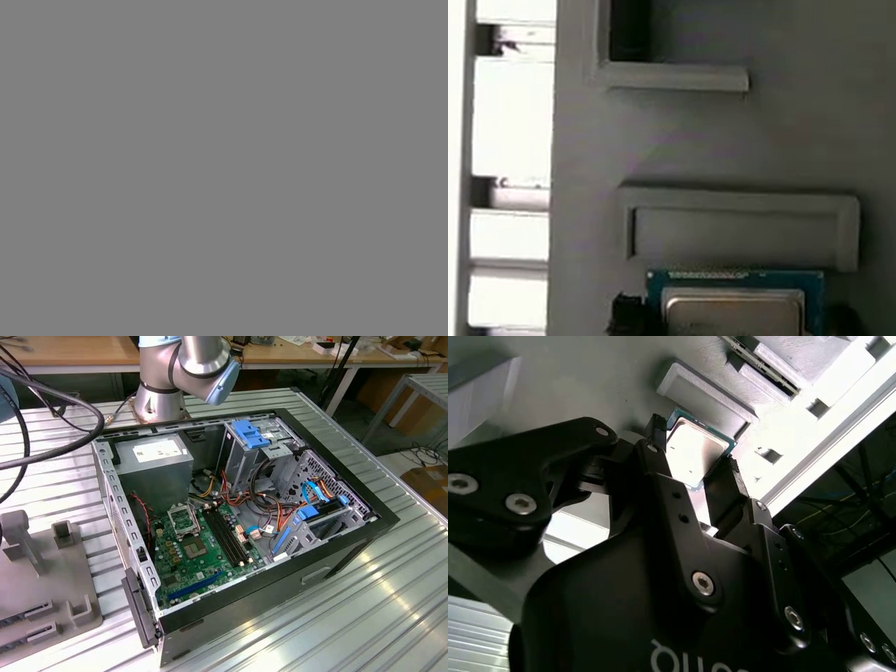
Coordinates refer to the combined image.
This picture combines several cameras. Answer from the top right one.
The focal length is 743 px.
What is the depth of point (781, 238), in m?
0.18
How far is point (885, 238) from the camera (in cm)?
18.4
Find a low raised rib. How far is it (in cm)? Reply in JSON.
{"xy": [742, 230], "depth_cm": 17.6}
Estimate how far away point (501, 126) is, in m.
0.19
